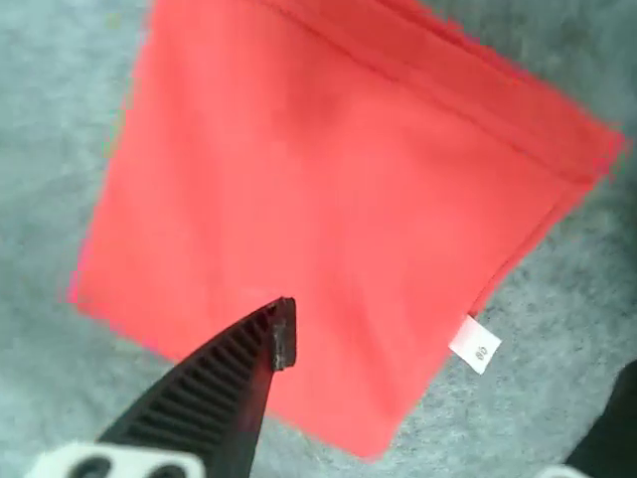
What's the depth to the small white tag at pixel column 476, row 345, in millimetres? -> 204 millimetres, roughly.
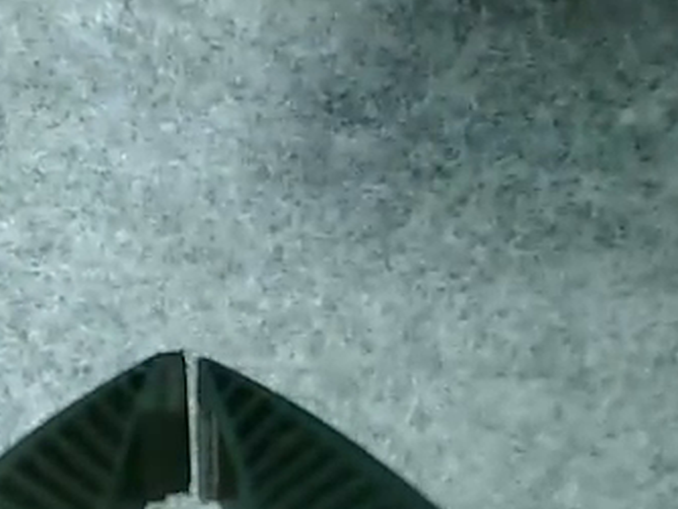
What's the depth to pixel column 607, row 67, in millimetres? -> 157 millimetres, roughly.
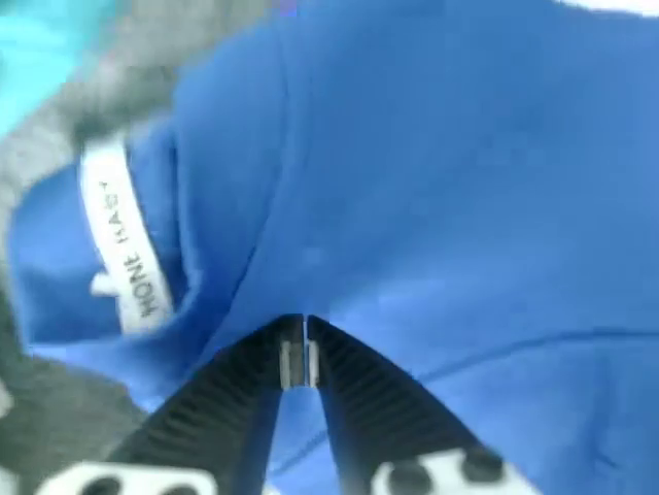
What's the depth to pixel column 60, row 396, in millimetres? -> 152 millimetres, roughly.
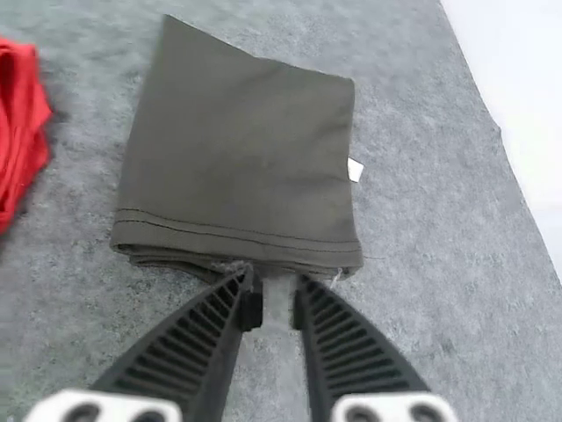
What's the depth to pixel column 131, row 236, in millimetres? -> 194 millimetres, roughly.
